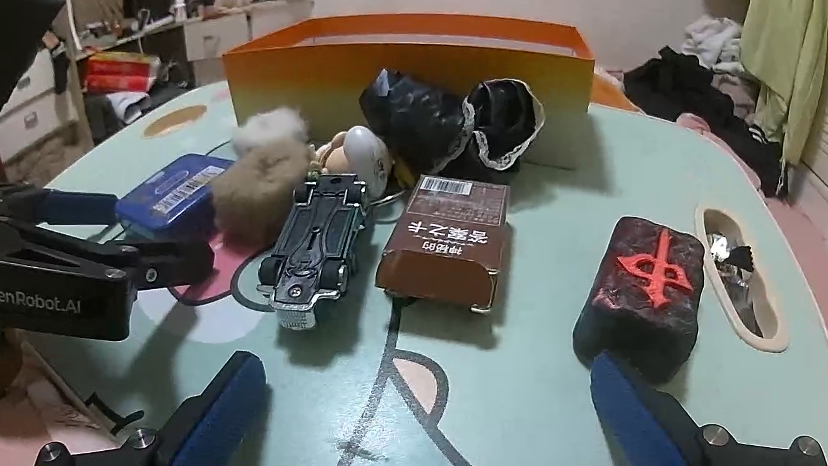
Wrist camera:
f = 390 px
width across the brown card box at (444, 252): 3.9 cm
farther from camera (the brown card box at (444, 252) vs the orange box at (318, 64)): the orange box
